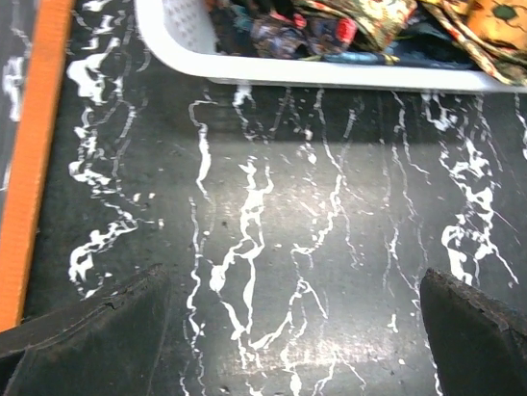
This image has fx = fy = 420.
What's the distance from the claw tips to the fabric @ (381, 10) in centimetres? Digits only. 22.8
